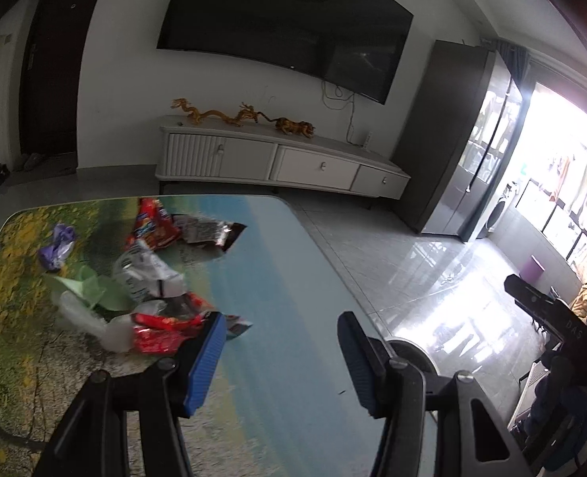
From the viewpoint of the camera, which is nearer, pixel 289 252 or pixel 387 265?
pixel 289 252

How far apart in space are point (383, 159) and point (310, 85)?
848 millimetres

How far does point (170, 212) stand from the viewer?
0.361 meters

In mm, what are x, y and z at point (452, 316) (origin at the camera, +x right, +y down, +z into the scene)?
(929, 434, 1147)

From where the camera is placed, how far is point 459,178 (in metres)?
1.595

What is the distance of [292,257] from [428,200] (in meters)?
1.794

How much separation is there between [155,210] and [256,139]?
1.053 m

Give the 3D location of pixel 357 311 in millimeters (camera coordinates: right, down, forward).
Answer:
(88, 99, 313)

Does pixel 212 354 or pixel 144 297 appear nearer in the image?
pixel 212 354

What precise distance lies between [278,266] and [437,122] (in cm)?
199.0

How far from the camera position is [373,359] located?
0.255 feet

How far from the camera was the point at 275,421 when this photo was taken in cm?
17.1

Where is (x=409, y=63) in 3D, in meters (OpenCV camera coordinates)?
(0.981, -1.472, 1.480)

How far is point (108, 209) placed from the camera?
0.320 meters

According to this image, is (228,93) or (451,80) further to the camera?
(451,80)

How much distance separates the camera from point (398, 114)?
5.839 ft

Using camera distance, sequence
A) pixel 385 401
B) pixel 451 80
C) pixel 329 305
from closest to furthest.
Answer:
pixel 385 401 < pixel 329 305 < pixel 451 80

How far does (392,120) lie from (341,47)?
0.821 m

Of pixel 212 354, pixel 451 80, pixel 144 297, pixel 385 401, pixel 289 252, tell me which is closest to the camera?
pixel 385 401

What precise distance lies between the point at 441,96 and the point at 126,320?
2278 mm

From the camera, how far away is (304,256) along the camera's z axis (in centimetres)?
37.4

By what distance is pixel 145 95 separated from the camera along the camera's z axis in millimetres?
1018

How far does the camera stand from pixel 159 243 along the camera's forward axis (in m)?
0.288
